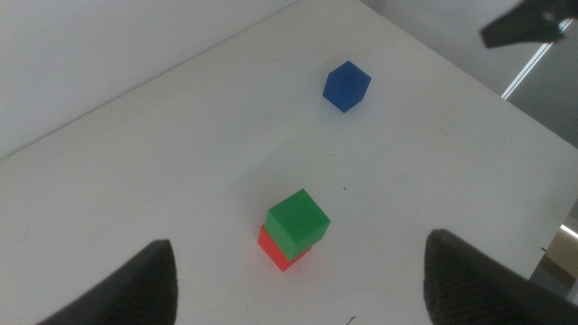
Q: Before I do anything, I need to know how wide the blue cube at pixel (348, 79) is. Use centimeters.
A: 7.0
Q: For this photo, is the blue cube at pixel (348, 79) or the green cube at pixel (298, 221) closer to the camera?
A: green cube
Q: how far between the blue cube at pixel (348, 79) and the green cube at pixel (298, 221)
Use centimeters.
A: 30.6
